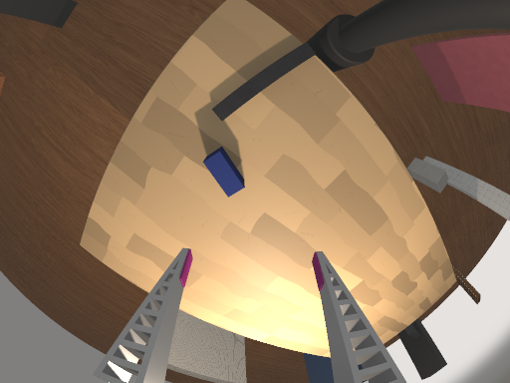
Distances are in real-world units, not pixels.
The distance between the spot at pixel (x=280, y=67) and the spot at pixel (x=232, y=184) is 189 millimetres.
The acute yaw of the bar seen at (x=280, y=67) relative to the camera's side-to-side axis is 38 deg.
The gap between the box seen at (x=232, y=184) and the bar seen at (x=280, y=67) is 40 millimetres.
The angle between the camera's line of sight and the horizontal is 67 deg.
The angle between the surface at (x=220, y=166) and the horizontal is 0 deg.
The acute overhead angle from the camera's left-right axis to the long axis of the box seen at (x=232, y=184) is 59 deg.
